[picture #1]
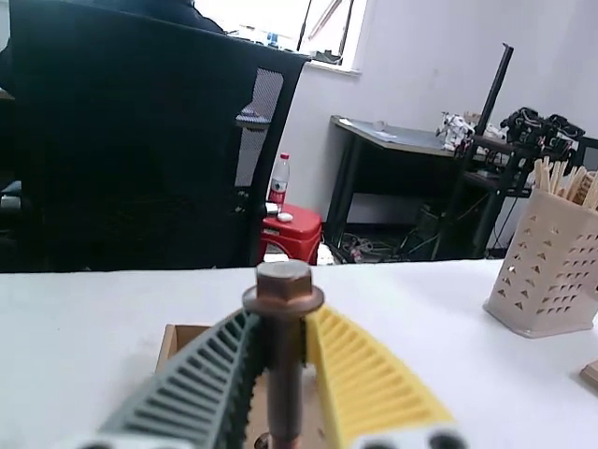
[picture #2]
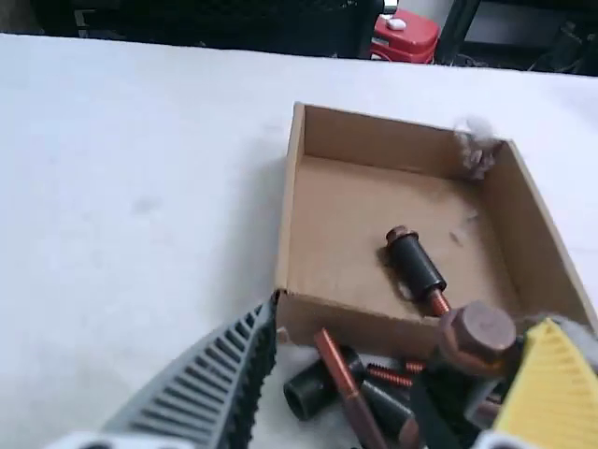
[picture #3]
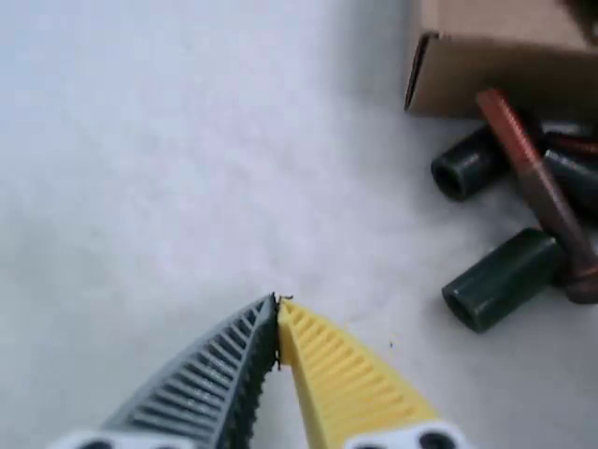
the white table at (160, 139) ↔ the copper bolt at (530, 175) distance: 147 millimeters
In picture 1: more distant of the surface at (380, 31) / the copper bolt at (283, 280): The surface at (380, 31)
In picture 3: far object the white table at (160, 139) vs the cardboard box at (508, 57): The white table
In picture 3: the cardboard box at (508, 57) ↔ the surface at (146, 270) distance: 150 millimeters
